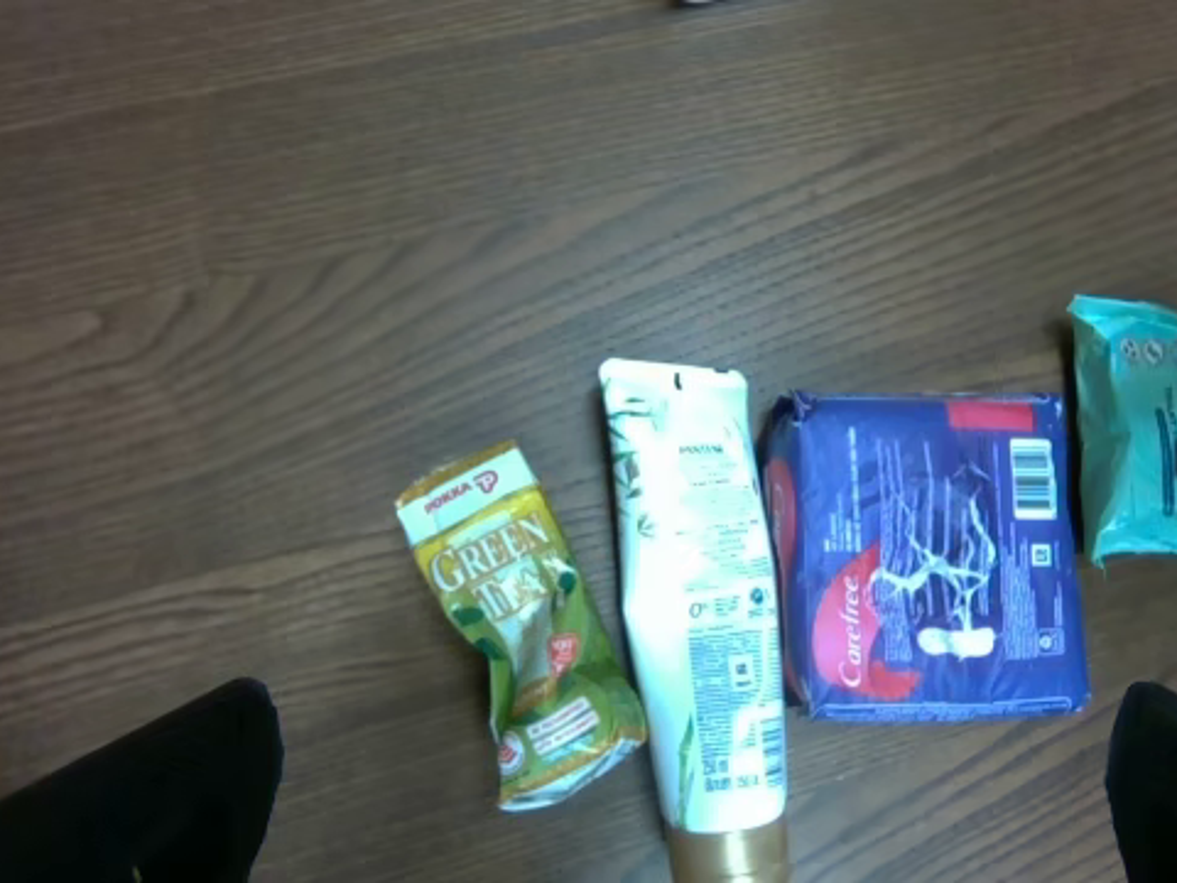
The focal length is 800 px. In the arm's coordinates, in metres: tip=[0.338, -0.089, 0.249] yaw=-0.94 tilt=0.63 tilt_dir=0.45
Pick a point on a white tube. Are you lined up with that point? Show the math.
White tube: at (697, 572)
Spot straight below the gripper: (605, 621)
Gap right in the image: about 0.036 m
Gap up in the image: about 0.019 m
Image right, in the arm's axes = (cos(yaw), sin(yaw)) = (cos(-0.94), sin(-0.94)) = (0.590, -0.808)
Image up, in the arm's axes = (-sin(yaw), cos(yaw)) = (0.808, 0.590)
Move = gap right * image right + gap up * image up = 0.036 * (0.590, -0.808) + 0.019 * (0.808, 0.590) = (0.037, -0.018) m
Target = tip + move = (0.338, -0.089) + (0.037, -0.018) = (0.375, -0.107) m
Length of the move = sqrt(0.037^2 + (-0.018)^2) = 0.041 m
Lined up (within 0.02 m)? 0.041 >= 0.02, so no
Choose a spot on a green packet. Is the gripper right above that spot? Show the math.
Green packet: at (491, 550)
Spot straight below the gripper: (605, 621)
Gap right in the image: about -0.044 m
Gap up in the image: about 0.026 m
Image right, in the arm's axes = (cos(yaw), sin(yaw)) = (cos(-0.94), sin(-0.94)) = (0.590, -0.808)
Image up, in the arm's axes = (-sin(yaw), cos(yaw)) = (0.808, 0.590)
Move = gap right * image right + gap up * image up = -0.044 * (0.590, -0.808) + 0.026 * (0.808, 0.590) = (-0.005, 0.051) m
Target = tip + move = (0.338, -0.089) + (-0.005, 0.051) = (0.333, -0.038) m
Length of the move = sqrt((-0.005)^2 + 0.051^2) = 0.051 m
Lined up (within 0.02 m)? 0.051 >= 0.02, so no
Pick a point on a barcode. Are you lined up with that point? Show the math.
Barcode: at (1031, 450)
Spot straight below the gripper: (605, 621)
Gap right in the image: about 0.169 m
Gap up in the image: about 0.069 m
Image right, in the arm's axes = (cos(yaw), sin(yaw)) = (cos(-0.94), sin(-0.94)) = (0.590, -0.808)
Image up, in the arm's axes = (-sin(yaw), cos(yaw)) = (0.808, 0.590)
Move = gap right * image right + gap up * image up = 0.169 * (0.590, -0.808) + 0.069 * (0.808, 0.590) = (0.155, -0.096) m
Target = tip + move = (0.338, -0.089) + (0.155, -0.096) = (0.493, -0.185) m
Length of the move = sqrt(0.155^2 + (-0.096)^2) = 0.182 m
Lined up (within 0.02 m)? 0.182 >= 0.02, so no
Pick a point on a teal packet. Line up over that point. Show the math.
Teal packet: at (1156, 356)
Spot straight below the gripper: (605, 621)
Gap right in the image: about 0.252 m
Gap up in the image: about 0.119 m
Image right, in the arm's axes = (cos(yaw), sin(yaw)) = (cos(-0.94), sin(-0.94)) = (0.590, -0.808)
Image up, in the arm's axes = (-sin(yaw), cos(yaw)) = (0.808, 0.590)
Move = gap right * image right + gap up * image up = 0.252 * (0.590, -0.808) + 0.119 * (0.808, 0.590) = (0.245, -0.133) m
Target = tip + move = (0.338, -0.089) + (0.245, -0.133) = (0.583, -0.222) m
Length of the move = sqrt(0.245^2 + (-0.133)^2) = 0.279 m
Lined up before moving (within 0.02 m)? 0.279 >= 0.02, so no
